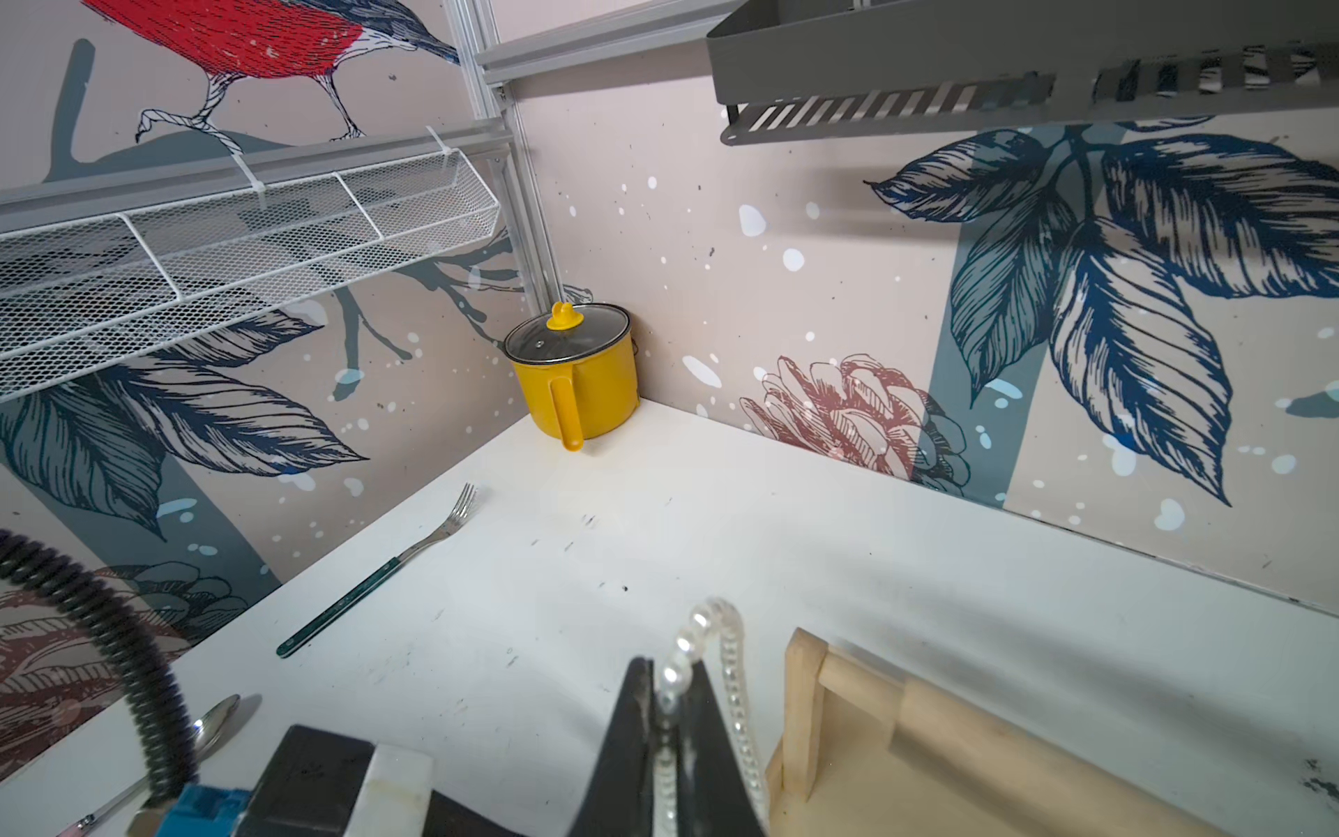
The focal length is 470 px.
Find the true width of the yellow pot. I need it in mm.
Answer:
About 147 mm across.
What's the depth to the yellow pot in mm?
Answer:
I'd say 573 mm.
What's the as-the-crow-flies distance from the yellow pot located at (569,350) to the fork located at (457,515) in mm?
Answer:
approx 222 mm
